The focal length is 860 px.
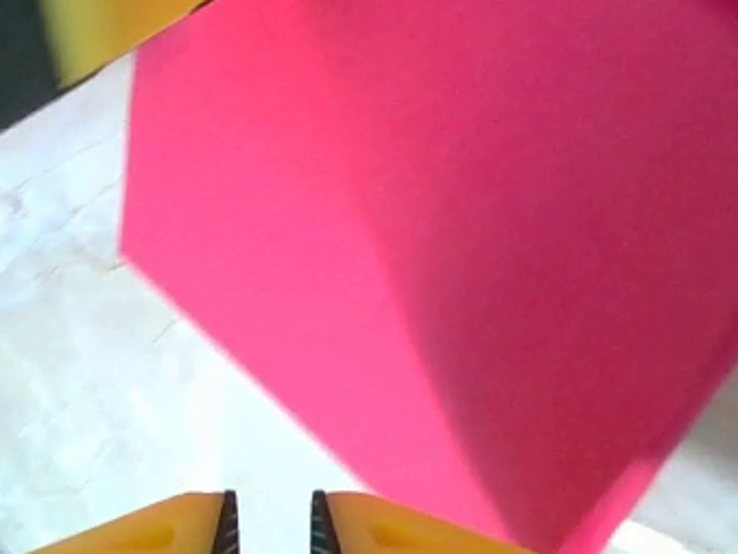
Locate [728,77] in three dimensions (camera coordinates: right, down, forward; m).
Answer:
(0.032, -0.018, 0.081)

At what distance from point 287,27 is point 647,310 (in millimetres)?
56

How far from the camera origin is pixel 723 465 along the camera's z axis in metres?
0.100

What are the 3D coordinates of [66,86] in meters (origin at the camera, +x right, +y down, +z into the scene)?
(-0.025, -0.016, 0.069)

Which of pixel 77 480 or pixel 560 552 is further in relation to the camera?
pixel 77 480

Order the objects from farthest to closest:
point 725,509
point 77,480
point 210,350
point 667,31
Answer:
point 77,480, point 210,350, point 725,509, point 667,31

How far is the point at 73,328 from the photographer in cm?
18.7

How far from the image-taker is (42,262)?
0.183 m

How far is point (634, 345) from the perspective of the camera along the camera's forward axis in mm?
99

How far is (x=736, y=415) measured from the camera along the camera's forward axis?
0.316 feet

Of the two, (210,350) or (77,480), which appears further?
(77,480)

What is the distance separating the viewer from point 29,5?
6.5cm

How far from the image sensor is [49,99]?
69mm

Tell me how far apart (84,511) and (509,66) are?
0.597ft

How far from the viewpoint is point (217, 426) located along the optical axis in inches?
6.45

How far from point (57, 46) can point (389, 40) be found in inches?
1.77

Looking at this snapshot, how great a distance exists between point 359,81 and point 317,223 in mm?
24

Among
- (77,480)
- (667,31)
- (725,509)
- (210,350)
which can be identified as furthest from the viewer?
(77,480)

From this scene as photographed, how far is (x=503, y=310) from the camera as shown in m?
0.108

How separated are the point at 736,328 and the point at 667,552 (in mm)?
33

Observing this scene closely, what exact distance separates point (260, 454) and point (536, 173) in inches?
3.33

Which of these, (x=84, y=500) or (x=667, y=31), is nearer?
(x=667, y=31)

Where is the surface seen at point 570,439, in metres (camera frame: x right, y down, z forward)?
(0.024, 0.020, 0.111)
